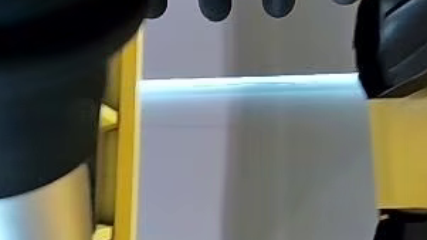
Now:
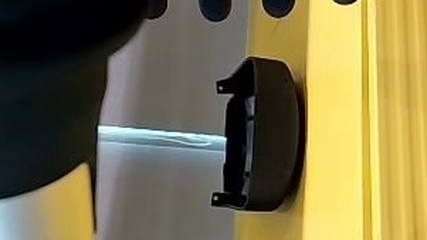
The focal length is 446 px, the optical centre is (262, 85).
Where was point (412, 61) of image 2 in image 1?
out of view
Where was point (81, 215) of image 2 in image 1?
on the gripper
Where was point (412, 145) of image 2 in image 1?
out of view
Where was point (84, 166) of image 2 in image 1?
on the gripper
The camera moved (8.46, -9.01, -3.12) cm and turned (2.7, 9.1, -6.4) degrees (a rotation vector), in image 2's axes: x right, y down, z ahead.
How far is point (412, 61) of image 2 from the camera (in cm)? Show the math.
In image 1: out of view, so can't triangulate
Estimated depth ≈ 28.0 cm
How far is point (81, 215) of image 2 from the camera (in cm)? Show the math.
In image 1: it moves with the camera, so can't triangulate
Estimated depth ≈ 7.3 cm
